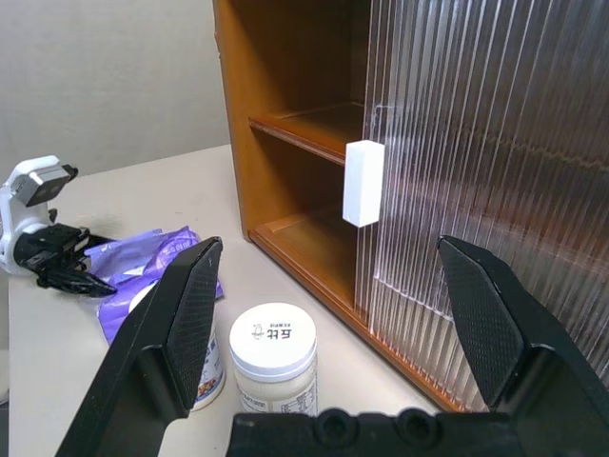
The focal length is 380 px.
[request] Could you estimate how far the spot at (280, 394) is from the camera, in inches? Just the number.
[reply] 7.9
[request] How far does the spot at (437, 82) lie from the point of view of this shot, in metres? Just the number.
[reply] 0.181
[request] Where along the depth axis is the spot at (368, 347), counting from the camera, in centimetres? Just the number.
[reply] 29.8
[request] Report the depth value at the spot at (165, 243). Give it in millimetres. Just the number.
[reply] 344
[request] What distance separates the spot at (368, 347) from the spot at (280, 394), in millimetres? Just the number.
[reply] 119
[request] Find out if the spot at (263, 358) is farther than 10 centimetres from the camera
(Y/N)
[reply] Y.
